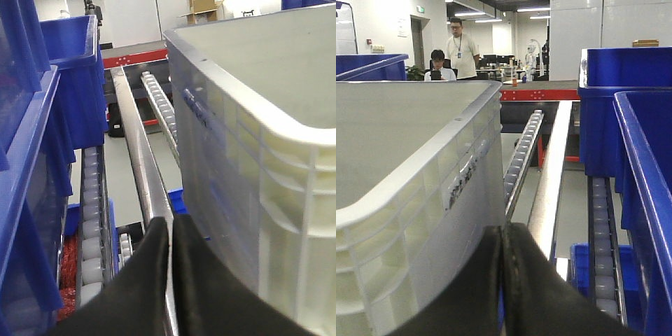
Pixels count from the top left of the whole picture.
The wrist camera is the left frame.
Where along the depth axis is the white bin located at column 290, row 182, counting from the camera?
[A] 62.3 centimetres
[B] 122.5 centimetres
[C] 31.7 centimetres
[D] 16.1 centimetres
D
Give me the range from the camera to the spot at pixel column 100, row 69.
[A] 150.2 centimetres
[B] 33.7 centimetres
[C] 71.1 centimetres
C
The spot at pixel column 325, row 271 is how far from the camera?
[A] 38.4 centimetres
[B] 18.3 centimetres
B
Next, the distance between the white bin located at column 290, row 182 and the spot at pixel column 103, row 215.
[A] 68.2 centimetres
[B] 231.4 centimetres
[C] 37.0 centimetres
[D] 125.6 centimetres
C
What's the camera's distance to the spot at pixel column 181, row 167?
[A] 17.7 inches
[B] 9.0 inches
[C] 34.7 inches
A
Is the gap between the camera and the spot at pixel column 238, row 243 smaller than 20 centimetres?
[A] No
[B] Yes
A
